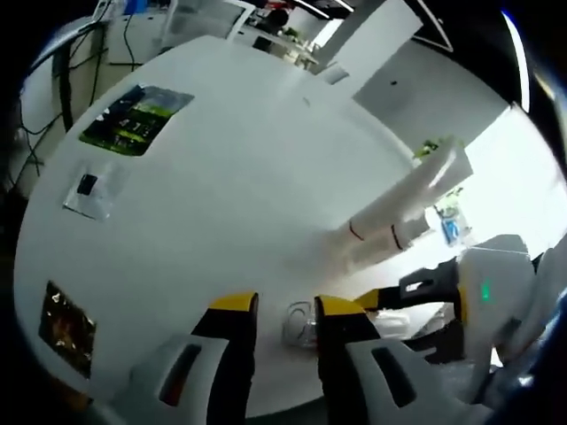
**Question:** Give the 3D distance separating the white worktop at [221, 204] and pixel [409, 105]. [centimeters] Number only.
**Answer:** 337.4

**Question:** Which would the camera see as farther away: pixel [409, 105] or the white worktop at [221, 204]?
**Answer:** pixel [409, 105]

**Question:** Answer this for the image: pixel [387, 207] closer to the camera than pixel [431, 255]? Write 1 for yes and 0 for no.
**Answer:** 1

